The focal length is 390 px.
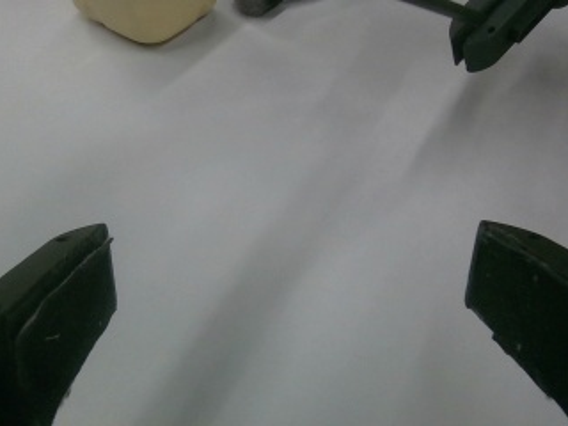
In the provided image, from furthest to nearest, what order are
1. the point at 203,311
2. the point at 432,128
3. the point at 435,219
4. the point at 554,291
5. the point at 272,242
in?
the point at 432,128
the point at 435,219
the point at 272,242
the point at 203,311
the point at 554,291

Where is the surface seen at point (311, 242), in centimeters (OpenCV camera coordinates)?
(1.3, 1.4, 18.9)

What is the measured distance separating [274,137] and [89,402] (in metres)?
0.16

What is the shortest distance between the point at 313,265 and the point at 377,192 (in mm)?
60

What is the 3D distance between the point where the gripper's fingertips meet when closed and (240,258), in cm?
6.9

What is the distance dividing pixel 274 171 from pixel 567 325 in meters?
0.15

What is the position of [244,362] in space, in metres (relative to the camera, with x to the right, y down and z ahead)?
(-0.016, 0.060, 0.154)

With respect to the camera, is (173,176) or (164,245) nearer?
(164,245)

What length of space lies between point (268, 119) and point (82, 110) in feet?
0.35

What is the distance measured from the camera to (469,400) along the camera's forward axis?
6.34 inches

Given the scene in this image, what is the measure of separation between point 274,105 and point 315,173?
5.6 cm

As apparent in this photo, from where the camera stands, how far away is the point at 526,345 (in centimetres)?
8.1

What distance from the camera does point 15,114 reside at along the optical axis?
20.3 cm

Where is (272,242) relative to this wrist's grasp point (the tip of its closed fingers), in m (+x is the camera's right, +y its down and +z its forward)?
(-0.006, 0.006, 0.072)

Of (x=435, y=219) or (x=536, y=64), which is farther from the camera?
(x=536, y=64)

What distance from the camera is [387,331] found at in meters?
0.17

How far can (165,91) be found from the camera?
23.1 cm

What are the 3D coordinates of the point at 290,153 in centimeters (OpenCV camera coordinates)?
(0.3, -3.4, 21.9)

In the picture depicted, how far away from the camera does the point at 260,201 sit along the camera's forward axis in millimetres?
198

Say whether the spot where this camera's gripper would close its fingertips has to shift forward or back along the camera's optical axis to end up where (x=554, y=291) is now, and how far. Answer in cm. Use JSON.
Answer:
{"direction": "back", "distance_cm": 4.0}

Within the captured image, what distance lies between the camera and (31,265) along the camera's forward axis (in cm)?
6.8

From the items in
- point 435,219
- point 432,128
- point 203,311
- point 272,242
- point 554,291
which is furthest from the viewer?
point 432,128

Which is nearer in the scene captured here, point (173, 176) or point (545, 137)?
point (173, 176)

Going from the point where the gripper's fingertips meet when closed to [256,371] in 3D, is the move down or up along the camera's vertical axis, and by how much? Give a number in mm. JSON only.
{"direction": "down", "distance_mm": 56}

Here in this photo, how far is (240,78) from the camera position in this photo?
0.25 meters

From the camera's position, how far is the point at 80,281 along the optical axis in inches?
2.94

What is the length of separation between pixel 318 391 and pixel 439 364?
5.4 cm
